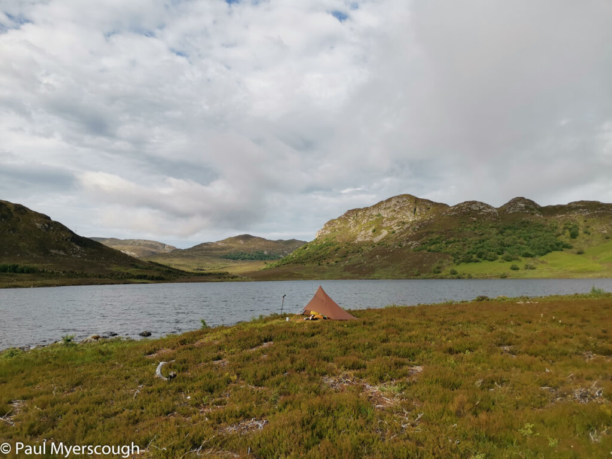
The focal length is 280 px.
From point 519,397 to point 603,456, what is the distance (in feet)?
10.8

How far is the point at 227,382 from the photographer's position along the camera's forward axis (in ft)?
40.2

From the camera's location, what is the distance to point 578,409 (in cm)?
823

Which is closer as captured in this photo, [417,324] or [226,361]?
[226,361]

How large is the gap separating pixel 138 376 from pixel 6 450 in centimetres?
560

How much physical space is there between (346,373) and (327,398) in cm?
316

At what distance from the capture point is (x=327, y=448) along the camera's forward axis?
7105mm

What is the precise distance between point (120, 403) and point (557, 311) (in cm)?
3106

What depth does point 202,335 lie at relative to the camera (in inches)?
908

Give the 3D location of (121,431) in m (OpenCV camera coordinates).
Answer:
(-5.61, 6.13, 8.52)

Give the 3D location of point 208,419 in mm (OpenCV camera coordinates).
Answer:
(-3121, 6117, 9039)

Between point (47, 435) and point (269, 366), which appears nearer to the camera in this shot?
point (47, 435)

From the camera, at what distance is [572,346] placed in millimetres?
14398

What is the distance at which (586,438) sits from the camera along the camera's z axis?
6816 mm

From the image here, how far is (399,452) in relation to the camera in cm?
686

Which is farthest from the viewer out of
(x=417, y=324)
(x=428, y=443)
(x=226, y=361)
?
(x=417, y=324)

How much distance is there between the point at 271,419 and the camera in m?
8.70

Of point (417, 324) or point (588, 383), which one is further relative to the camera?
point (417, 324)

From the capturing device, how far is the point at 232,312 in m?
58.2

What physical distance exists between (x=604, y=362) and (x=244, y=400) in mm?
14874

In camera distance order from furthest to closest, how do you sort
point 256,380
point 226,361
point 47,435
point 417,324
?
point 417,324, point 226,361, point 256,380, point 47,435

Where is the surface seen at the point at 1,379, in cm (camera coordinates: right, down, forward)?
(-1546, 763, 1428)

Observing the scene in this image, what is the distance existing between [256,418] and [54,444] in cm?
572
